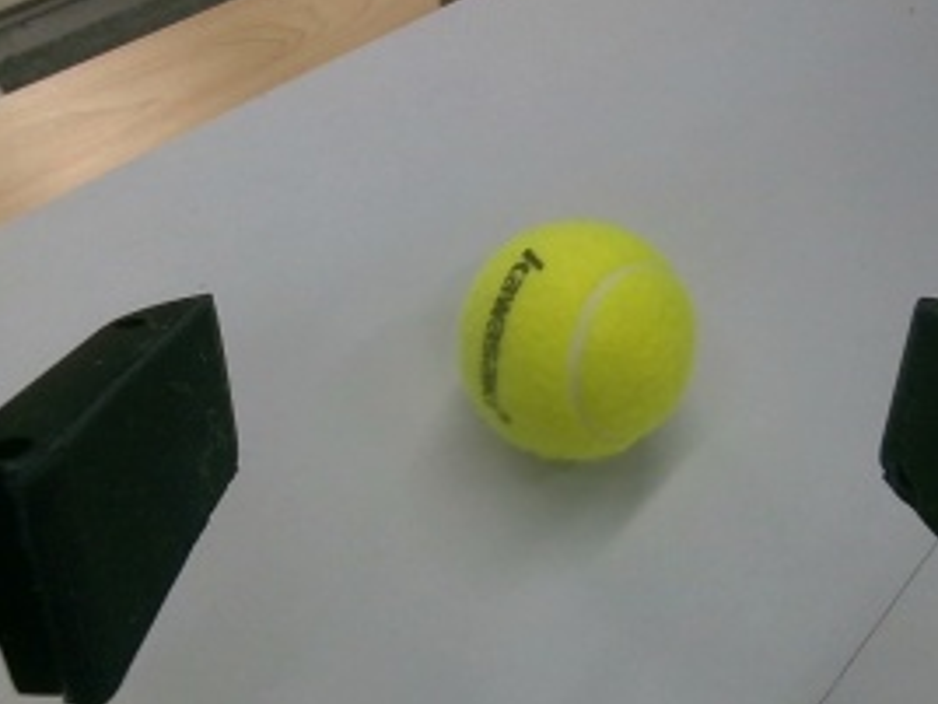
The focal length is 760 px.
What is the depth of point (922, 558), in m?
0.219
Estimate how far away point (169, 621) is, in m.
0.195
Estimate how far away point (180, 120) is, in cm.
33.7
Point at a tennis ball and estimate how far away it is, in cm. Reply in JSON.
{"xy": [579, 316], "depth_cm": 18.4}
